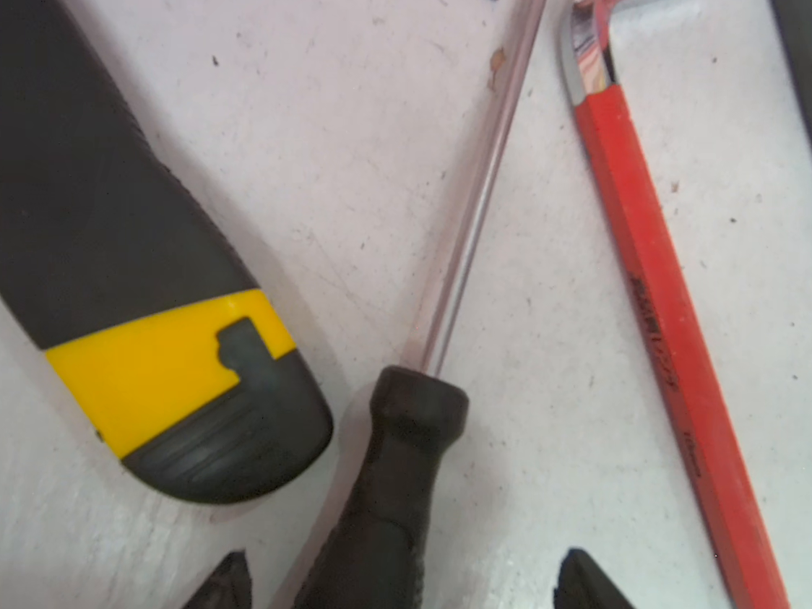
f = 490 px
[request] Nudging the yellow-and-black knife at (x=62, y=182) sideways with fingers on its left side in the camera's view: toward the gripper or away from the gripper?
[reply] Toward the gripper
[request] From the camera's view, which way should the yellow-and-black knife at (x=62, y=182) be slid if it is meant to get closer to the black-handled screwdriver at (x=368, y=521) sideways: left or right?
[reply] Right
